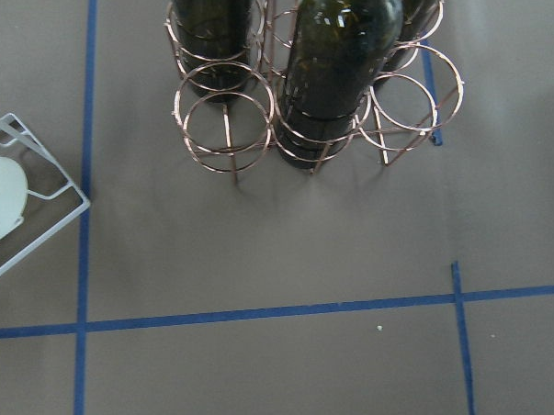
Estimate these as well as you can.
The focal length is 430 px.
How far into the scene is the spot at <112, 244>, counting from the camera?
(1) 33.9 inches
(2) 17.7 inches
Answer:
(2)
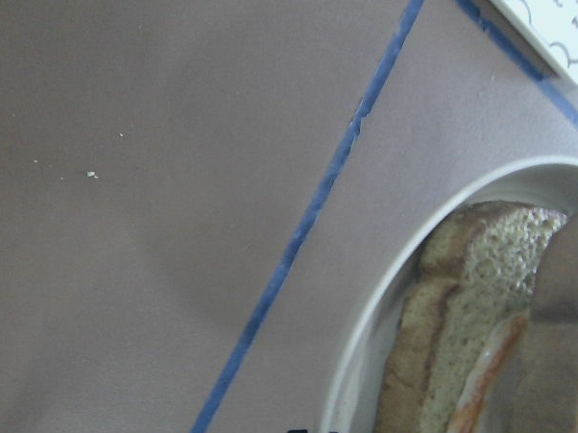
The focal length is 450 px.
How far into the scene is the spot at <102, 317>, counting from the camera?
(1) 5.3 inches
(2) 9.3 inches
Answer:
(2)
